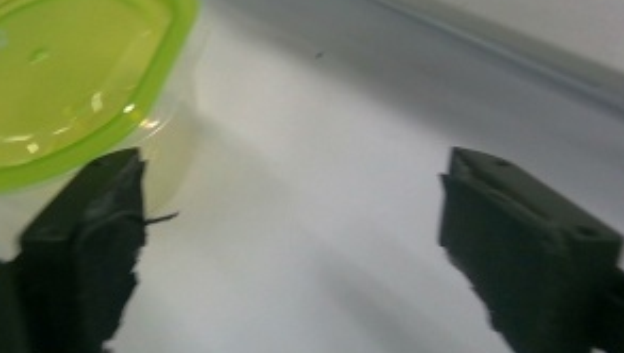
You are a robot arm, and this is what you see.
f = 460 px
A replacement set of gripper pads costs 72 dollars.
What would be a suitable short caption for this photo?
Open gripper beside a green-lidded container

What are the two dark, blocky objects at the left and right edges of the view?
The gripper's fingers

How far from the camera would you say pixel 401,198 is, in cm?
Maybe 17.0 centimeters.

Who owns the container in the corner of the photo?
Can't tell from the photo

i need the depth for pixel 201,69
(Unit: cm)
21.1 centimeters or so.

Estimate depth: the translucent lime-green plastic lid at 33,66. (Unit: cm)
Around 14.4 centimeters.

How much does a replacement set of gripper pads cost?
72 dollars

